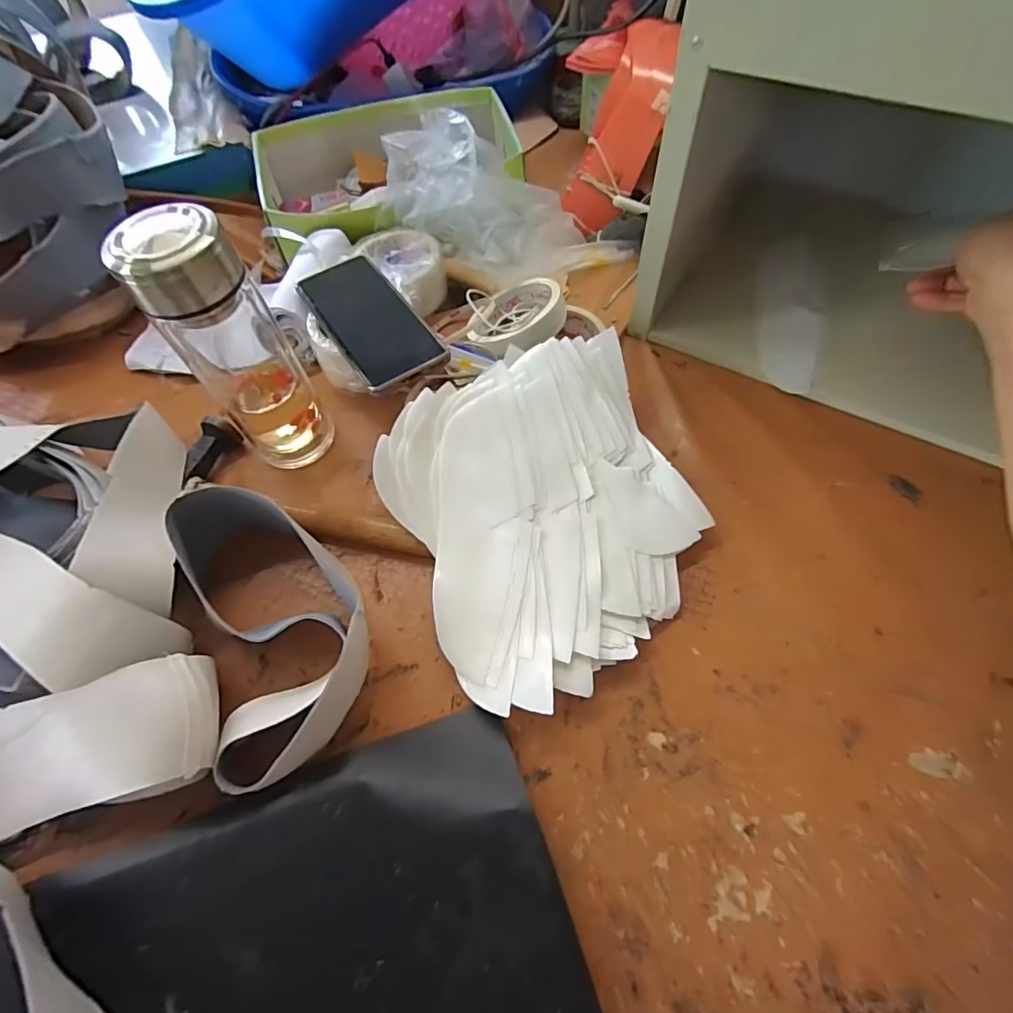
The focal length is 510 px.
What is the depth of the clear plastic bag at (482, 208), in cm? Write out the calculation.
Edges: (391, 133), (557, 277)
Actual size across the view ~ 22.1 cm
Size in the image = sqrt((557 - 391)**2 + (277 - 133)**2) = 220 px
Depth = focal length * actual size / size in the image = 510 * 22.1 / 220 = 51.2 cm
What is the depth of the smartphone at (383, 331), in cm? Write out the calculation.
Edges: (326, 268), (413, 376)
Actual size across the view ~ 12.3 cm
Size in the image = sqrt((413 - 326)**2 + (376 - 268)**2) = 139 px
Depth = focal length * actual size / size in the image = 510 * 12.3 / 139 = 45.1 cm
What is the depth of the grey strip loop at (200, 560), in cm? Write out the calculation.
Edges: (213, 484), (271, 786)
Actual size across the view ~ 21.8 cm
Size in the image = sqrt((271 - 213)**2 + (786 - 484)**2) = 308 px
Depth = focal length * actual size / size in the image = 510 * 21.8 / 308 = 36.1 cm
